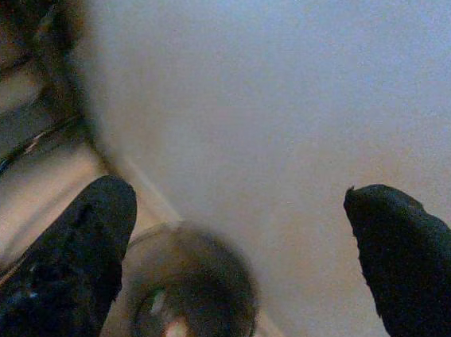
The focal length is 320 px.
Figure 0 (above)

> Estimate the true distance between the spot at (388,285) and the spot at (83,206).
3.0 inches
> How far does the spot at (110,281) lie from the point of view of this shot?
3.1 inches
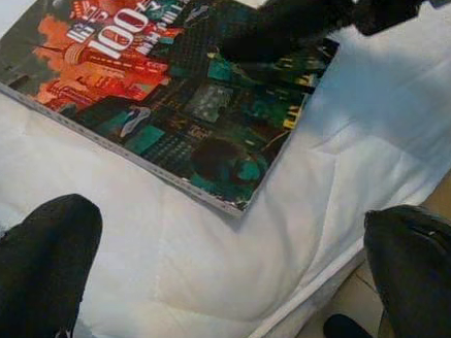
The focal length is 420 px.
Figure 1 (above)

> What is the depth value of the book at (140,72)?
11.0 inches
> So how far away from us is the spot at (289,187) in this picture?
11.1 inches
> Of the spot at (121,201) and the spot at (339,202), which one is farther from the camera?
the spot at (339,202)
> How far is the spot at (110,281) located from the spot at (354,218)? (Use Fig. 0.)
2.8 inches
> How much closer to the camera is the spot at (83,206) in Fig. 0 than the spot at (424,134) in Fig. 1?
10.6 inches
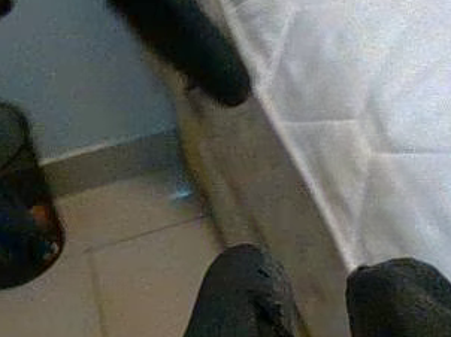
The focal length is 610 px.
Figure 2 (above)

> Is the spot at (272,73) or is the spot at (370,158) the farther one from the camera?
the spot at (272,73)
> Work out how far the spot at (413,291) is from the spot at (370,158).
14.0 inches
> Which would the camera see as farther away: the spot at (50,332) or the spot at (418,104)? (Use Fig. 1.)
the spot at (418,104)
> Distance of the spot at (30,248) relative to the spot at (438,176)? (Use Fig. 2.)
11.4 inches
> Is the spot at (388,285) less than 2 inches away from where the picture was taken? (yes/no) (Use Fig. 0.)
no
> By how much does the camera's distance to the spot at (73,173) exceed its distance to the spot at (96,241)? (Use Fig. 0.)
30.6 inches
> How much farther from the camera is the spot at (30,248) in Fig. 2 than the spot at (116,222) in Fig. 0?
2.8 inches
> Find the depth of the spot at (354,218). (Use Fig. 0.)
3.9 inches
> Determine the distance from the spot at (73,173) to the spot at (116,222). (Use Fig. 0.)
33.6 inches
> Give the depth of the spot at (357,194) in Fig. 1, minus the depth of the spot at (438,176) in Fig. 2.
-2.6 inches
